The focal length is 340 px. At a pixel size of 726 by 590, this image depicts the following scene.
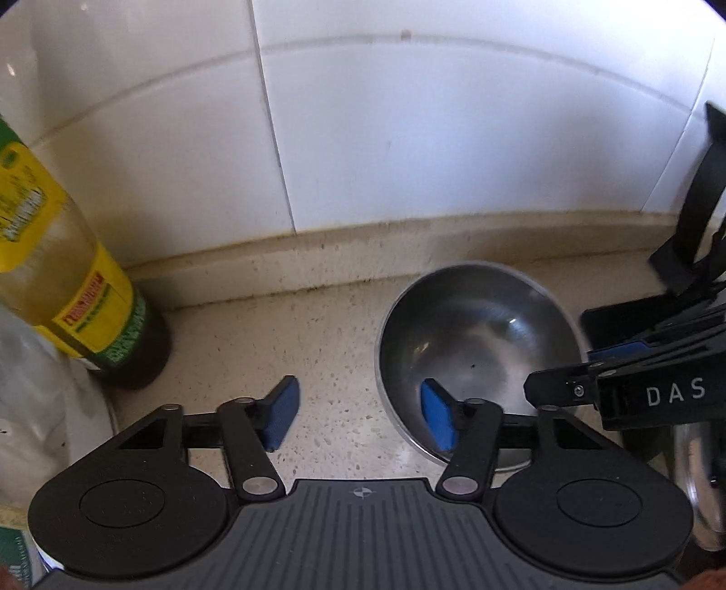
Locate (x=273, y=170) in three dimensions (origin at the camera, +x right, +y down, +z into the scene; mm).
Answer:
(-50, -77, 177)

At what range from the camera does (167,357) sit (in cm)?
21.5

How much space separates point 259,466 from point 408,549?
0.037 meters

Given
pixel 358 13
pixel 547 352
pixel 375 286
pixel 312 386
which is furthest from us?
pixel 375 286

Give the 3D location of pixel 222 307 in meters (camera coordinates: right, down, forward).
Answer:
(-0.105, 0.001, 0.240)

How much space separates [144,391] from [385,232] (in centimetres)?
20.5

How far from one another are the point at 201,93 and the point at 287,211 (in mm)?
94

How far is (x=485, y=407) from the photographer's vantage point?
0.321 feet

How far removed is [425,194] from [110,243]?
22.1 cm

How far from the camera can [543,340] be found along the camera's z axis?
174 millimetres

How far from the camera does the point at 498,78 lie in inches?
5.62

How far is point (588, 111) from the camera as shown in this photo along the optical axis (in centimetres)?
15.8

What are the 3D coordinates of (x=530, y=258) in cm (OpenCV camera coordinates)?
(14.0, -4.0, 25.7)

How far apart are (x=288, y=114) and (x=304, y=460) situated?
0.190m

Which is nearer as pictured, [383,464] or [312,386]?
[383,464]

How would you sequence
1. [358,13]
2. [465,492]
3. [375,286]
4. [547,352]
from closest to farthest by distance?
[465,492], [358,13], [547,352], [375,286]

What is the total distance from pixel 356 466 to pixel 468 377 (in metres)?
0.083

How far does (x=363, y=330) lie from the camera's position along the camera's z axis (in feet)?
0.751

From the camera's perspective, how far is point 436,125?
0.168 m

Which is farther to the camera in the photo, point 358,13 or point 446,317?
point 446,317

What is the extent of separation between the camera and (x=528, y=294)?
176 mm

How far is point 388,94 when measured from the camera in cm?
14.9
